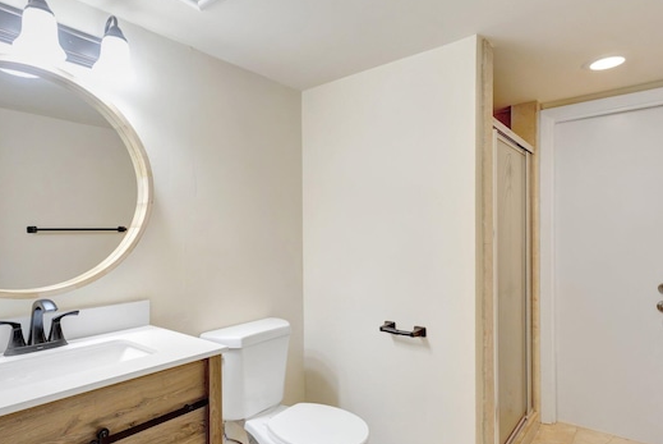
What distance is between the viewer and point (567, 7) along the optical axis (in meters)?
1.57

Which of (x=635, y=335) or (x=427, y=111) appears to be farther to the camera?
(x=635, y=335)

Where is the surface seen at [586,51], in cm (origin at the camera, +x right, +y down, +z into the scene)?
(120, -80, 196)

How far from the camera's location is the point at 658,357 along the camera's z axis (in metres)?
2.40

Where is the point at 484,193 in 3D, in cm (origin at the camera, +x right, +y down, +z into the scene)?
(69, -13, 186)

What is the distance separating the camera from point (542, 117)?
2761mm

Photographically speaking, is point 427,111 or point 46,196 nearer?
point 46,196

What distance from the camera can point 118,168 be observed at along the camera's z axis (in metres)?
1.60

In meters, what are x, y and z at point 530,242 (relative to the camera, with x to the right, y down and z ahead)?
(1.32, 0.14, 2.70)

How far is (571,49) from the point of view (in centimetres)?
193

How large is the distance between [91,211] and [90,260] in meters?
0.19

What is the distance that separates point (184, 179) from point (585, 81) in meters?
2.26

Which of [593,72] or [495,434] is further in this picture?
[593,72]

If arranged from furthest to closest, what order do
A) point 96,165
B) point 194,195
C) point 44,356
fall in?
point 194,195 > point 96,165 > point 44,356

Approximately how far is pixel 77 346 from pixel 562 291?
9.05 ft

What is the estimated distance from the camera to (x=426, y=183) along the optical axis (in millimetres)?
1956

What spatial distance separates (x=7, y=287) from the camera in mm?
1292

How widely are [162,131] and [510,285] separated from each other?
1981mm

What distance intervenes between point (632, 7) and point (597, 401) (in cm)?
226

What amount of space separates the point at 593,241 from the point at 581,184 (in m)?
0.37

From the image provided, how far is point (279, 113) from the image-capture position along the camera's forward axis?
7.53 ft

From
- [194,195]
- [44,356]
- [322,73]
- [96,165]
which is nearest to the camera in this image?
[44,356]

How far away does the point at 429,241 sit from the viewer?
6.37 ft
